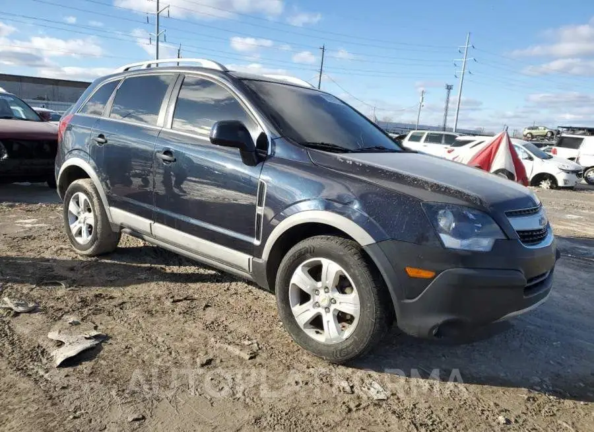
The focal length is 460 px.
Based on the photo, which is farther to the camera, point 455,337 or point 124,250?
point 124,250

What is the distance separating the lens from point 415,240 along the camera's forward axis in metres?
2.47

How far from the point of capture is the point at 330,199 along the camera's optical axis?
275cm

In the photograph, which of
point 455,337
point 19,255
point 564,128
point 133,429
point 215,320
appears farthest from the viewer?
point 564,128

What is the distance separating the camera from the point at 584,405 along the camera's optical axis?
2.62 meters

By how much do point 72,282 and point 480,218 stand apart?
331 cm

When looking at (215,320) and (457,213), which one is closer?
(457,213)

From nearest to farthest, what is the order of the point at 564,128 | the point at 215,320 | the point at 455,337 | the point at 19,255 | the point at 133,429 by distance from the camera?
the point at 133,429 < the point at 455,337 < the point at 215,320 < the point at 19,255 < the point at 564,128

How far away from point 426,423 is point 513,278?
2.99 ft

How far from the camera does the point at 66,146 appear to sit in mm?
4652

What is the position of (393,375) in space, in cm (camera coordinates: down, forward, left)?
(97, 279, -59)

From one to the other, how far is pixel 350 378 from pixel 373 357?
1.07 feet

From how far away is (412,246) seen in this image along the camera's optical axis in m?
2.47

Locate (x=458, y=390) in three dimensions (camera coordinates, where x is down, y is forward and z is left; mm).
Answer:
(1025, 2691, -951)

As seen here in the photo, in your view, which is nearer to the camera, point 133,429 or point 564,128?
point 133,429

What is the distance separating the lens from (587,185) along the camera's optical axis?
712 inches

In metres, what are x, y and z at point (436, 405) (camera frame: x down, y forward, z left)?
(1.05, 2.52, -0.77)

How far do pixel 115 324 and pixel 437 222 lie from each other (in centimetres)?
229

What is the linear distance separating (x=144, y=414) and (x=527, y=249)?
2.25 metres

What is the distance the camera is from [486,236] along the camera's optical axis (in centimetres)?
250

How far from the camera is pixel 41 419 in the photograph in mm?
2184

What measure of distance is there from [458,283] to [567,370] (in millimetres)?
1268

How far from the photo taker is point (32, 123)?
26.5 feet
